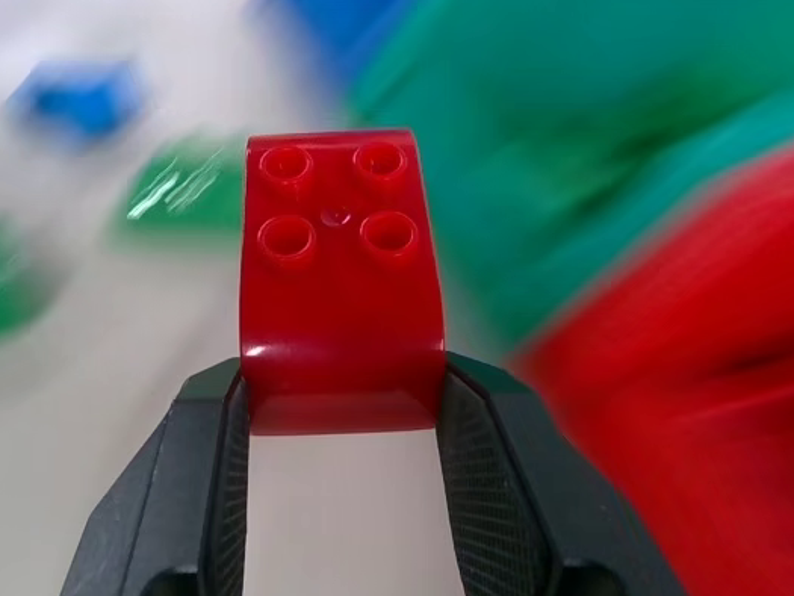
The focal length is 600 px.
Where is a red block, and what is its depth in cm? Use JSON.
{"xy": [342, 283], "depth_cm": 9.5}
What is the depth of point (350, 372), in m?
0.092
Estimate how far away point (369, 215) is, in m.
0.101
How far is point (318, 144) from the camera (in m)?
0.109
